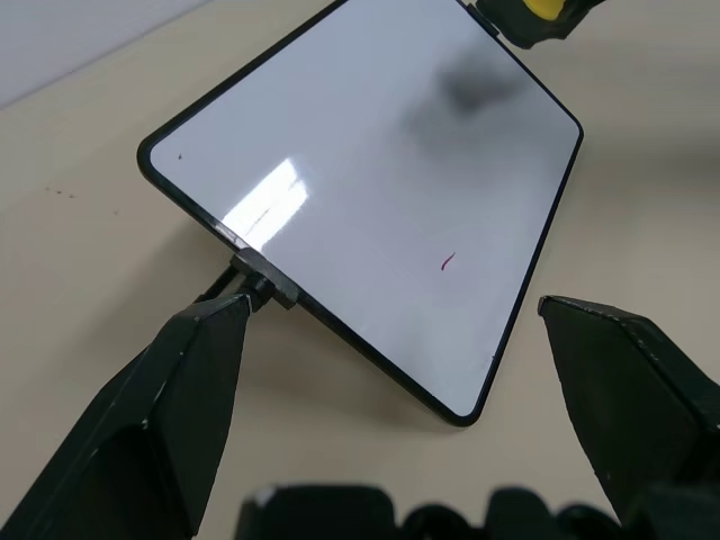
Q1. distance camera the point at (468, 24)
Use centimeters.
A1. 33.2

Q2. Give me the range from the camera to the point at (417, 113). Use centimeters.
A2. 26.9

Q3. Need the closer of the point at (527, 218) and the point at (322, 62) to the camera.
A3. point at (322, 62)

